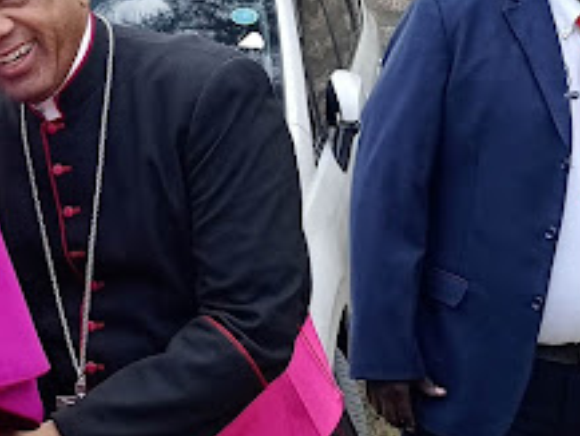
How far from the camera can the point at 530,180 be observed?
124 inches

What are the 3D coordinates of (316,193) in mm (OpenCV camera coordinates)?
(77, -74, 4744)

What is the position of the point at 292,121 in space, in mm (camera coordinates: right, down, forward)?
(5, -297, 4803)

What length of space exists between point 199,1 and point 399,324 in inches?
83.1

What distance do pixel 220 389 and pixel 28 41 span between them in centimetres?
61

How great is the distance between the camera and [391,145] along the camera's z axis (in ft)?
10.4

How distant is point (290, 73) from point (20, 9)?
2.62 meters

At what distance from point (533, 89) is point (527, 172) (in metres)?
0.17

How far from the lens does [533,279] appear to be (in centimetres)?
315

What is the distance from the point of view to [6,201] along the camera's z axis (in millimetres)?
2563

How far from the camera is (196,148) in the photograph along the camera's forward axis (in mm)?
2448

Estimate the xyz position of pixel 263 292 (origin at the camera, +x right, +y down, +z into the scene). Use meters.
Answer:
(-0.04, 0.11, 2.39)

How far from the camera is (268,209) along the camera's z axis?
242 centimetres

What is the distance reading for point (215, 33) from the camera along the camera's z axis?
16.2 ft

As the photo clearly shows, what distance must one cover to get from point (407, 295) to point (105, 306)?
842mm

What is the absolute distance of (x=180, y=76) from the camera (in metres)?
2.48

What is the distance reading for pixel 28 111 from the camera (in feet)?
8.42

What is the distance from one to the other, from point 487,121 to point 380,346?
1.65ft
